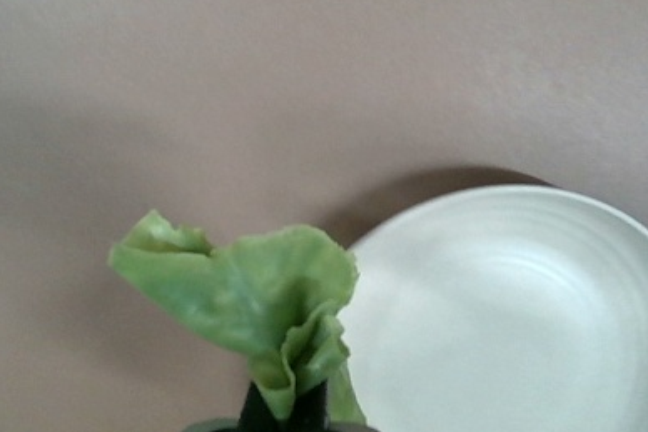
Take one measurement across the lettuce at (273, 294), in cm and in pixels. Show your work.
Physical size ≈ 3.5 cm
Edges: (225, 348), (328, 236)
Size in the image = √((328 - 225)² + (348 - 236)²) = 152 px
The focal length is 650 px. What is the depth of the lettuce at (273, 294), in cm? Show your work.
Depth = focal length × physical size / size in the image = 650 × 3.5 / 152 = 15.0 cm
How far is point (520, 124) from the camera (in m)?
0.29
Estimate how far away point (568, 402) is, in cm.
31.3
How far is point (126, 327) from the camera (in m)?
0.30
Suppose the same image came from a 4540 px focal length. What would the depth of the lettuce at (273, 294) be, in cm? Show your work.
Depth = focal length × physical size / size in the image = 4540 × 3.5 / 152 = 104.5 cm
